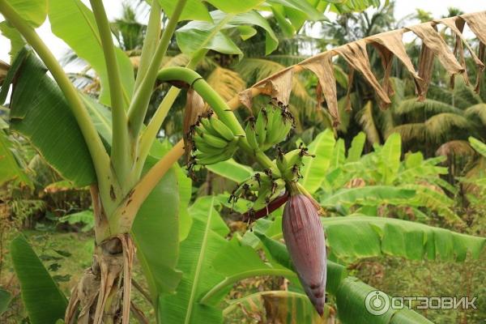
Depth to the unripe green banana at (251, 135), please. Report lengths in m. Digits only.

1.56

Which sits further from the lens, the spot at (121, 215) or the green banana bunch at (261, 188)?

spot at (121, 215)

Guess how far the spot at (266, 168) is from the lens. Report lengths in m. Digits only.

1.53

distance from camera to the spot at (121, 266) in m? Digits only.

1.88

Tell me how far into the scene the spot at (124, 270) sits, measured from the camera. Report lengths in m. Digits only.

1.84

